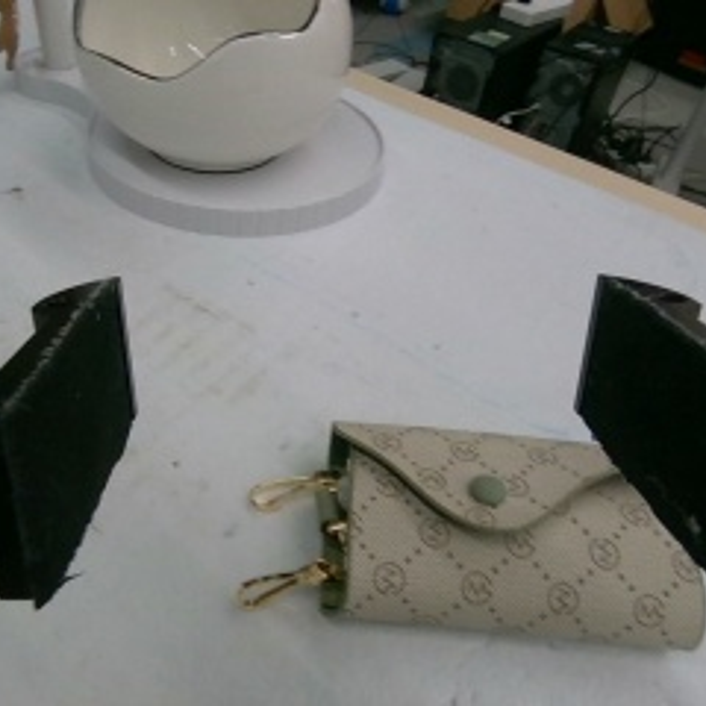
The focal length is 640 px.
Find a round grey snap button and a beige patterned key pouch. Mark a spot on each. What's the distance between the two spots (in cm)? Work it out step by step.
Round grey snap button: at (486, 489), depth ≈ 17.9 cm
Beige patterned key pouch: at (495, 533), depth ≈ 17.8 cm
Offset in the image plane ≈ 1.2 cm
Depth offset = 17.9 − 17.8 = 0.1 cm
Straight-line distance = √(offset in the image plane² + depth offset²) = √(1.2² + 0.1²) = 1.2 cm
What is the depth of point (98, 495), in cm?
9.7
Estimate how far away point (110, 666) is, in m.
0.17
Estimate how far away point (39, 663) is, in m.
0.17
